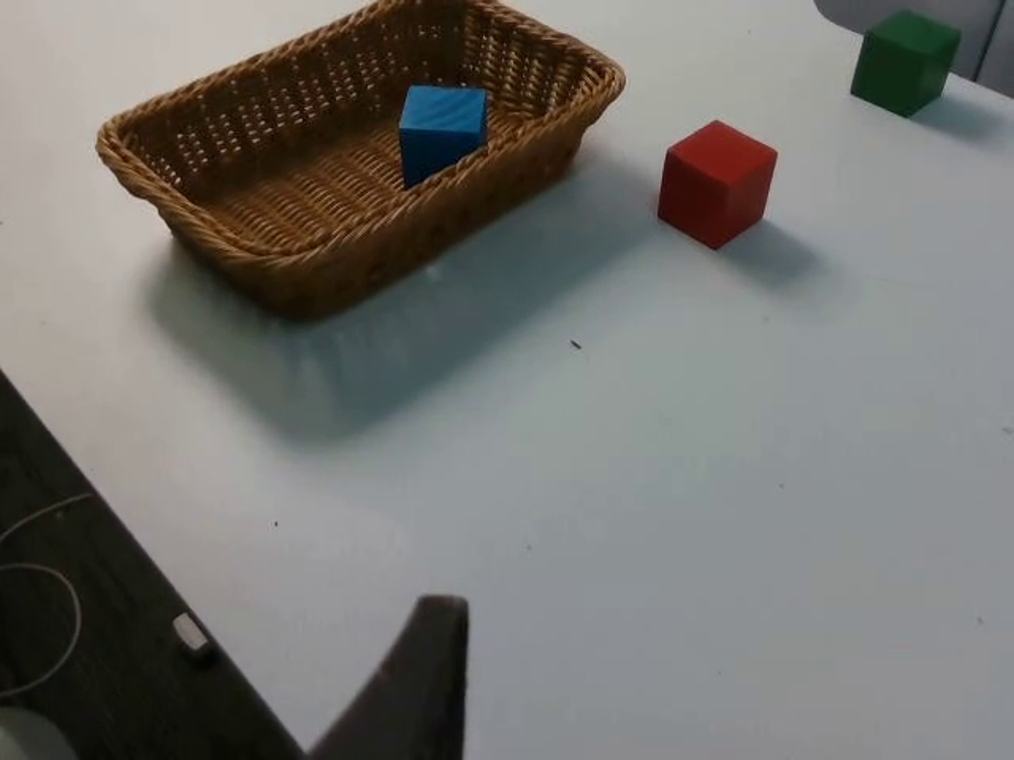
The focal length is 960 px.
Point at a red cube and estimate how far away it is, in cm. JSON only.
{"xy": [716, 174], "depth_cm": 57.5}
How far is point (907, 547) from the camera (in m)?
0.452
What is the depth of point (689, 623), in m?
0.426
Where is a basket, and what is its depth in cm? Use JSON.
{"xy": [265, 162], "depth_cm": 65.4}
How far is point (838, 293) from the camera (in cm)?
57.7
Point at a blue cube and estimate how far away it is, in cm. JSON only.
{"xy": [441, 127], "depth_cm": 58.6}
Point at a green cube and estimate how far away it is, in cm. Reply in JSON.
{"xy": [910, 48], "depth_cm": 67.7}
